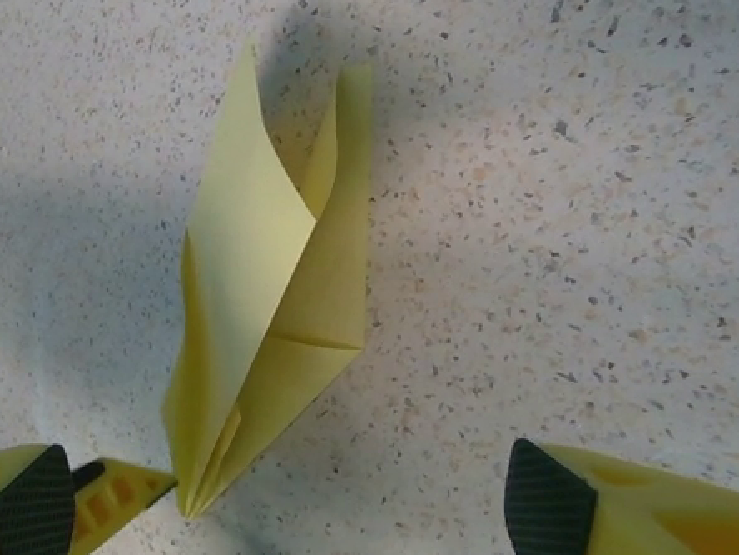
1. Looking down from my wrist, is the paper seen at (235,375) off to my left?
Yes
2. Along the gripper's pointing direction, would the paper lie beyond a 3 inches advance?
Yes
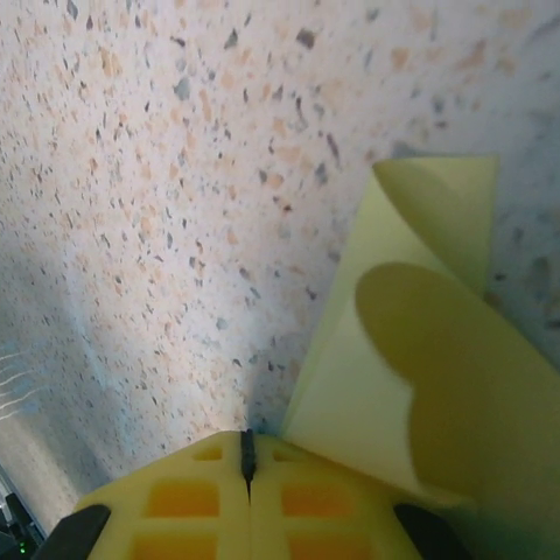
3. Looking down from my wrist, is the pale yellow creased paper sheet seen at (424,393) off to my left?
No
